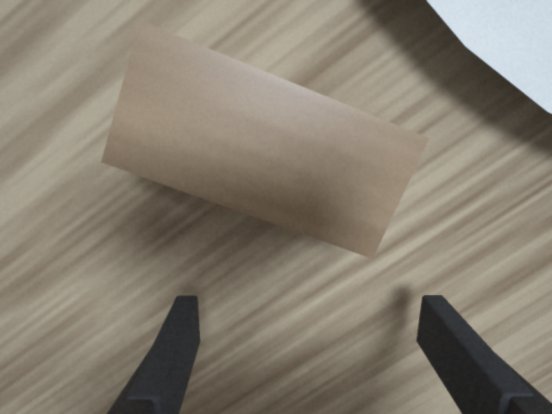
> Is the spot at pixel <222, 315> located more distant from the camera compared to the block at pixel <258, 143>? Answer yes or no.
Yes
> Is the spot at pixel <243, 395> located more distant from the camera compared to the spot at pixel <28, 113>? Answer yes or no.
Yes
> Is the spot at pixel <335, 396> located more distant from the camera compared to the spot at pixel <15, 2>? Answer yes or no.
Yes
> So how far away from us is the spot at pixel <266, 228> in this picture? No need to be exact. Write numbers in words.
Ten centimetres
> Let me know whether the spot at pixel <86, 178> is farther from the camera than 20 centimetres. Answer yes or no.
No
> Kindly provide the distance between the block at pixel <258, 143> and the spot at pixel <15, 2>. No need to be exact. Write numbers in words.
Seven centimetres
> Distance between the spot at pixel <243, 395> and the spot at pixel <222, 315> please
No need to be exact. Write numbers in words.
Three centimetres
> How far would I have to move to get from the spot at pixel <335, 396> to the spot at pixel <28, 113> in a straight line? No need to be exact. Write numbers in words.
Eleven centimetres
